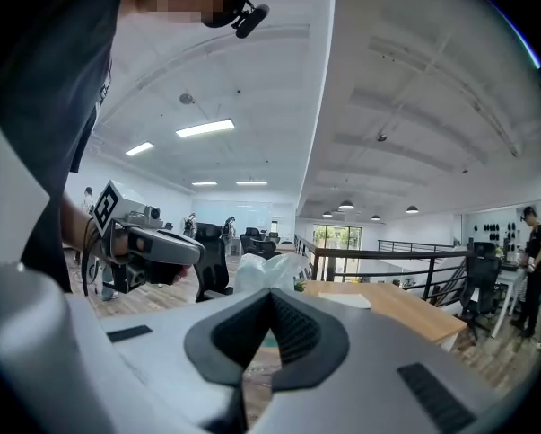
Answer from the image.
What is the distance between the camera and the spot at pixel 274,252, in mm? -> Approx. 1662 millimeters.
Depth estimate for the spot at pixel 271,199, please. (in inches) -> Approx. 238.4 inches.
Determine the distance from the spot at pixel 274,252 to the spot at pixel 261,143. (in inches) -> Approx. 138.3 inches.
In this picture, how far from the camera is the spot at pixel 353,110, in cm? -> Approx. 220.8 centimeters.
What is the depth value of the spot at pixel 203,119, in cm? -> Approx. 279.2 centimeters.
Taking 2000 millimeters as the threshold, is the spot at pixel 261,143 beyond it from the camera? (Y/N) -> Y.
